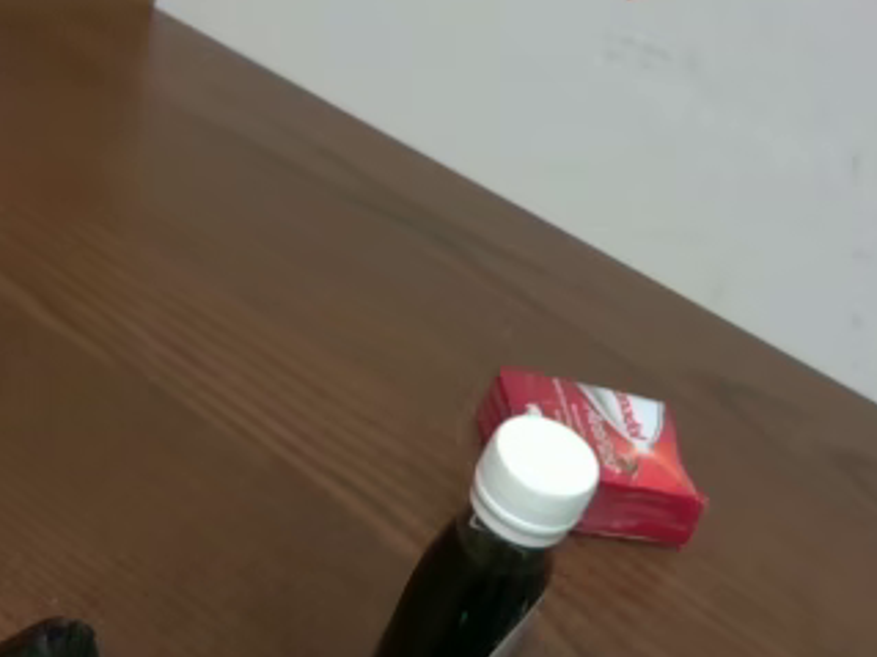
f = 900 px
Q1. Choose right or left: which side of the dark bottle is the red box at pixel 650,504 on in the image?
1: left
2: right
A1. 2

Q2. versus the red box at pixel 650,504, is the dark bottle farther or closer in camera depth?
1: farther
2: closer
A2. 2

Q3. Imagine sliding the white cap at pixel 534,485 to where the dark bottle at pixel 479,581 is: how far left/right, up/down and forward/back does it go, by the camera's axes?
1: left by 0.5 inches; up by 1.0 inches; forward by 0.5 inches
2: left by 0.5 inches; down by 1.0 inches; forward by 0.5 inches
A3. 2

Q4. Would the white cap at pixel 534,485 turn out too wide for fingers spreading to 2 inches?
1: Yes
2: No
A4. 2

